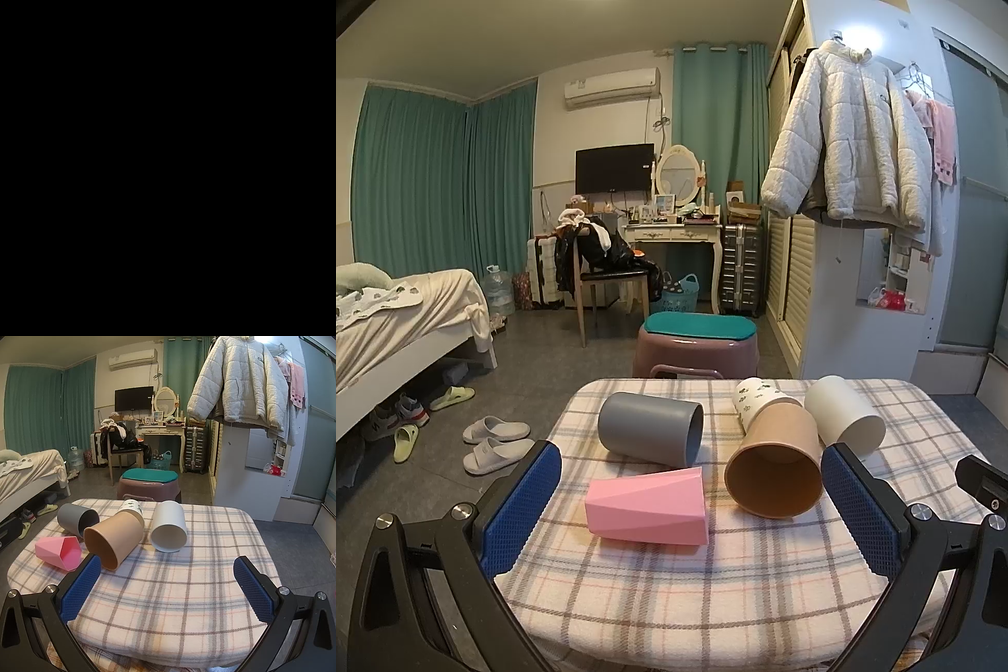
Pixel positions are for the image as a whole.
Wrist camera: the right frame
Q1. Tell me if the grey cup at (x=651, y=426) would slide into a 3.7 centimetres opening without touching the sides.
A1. Nope.

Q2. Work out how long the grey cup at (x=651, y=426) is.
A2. 11.7 centimetres, roughly.

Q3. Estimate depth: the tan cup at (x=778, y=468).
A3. Approximately 32.1 centimetres.

